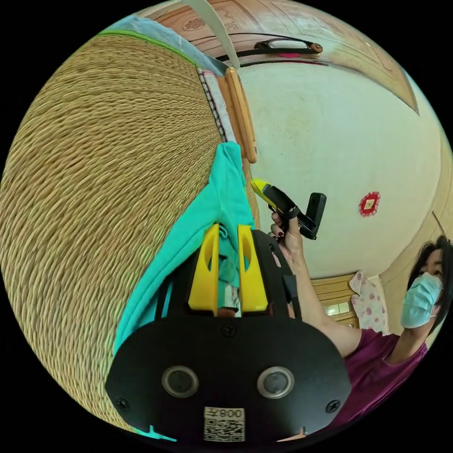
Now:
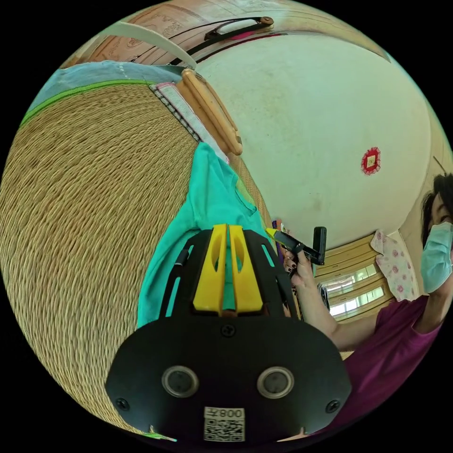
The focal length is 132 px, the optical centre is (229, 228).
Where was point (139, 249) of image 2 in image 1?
[145, 206]
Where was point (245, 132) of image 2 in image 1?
[262, 145]
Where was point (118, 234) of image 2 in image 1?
[129, 179]
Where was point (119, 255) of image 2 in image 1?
[122, 202]
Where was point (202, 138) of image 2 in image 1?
[226, 135]
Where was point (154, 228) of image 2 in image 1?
[166, 192]
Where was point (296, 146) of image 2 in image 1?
[304, 172]
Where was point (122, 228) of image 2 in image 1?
[136, 175]
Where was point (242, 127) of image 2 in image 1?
[260, 140]
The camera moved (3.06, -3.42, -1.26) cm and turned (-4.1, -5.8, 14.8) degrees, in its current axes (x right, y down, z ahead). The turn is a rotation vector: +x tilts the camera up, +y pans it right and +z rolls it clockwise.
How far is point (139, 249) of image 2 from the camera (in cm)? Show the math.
Same point in image 1: (145, 206)
Lens distortion: too large to triangulate
Depth: about 13.3 cm
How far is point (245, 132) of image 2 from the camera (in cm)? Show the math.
Same point in image 1: (262, 145)
Lens distortion: too large to triangulate
Depth: about 73.0 cm
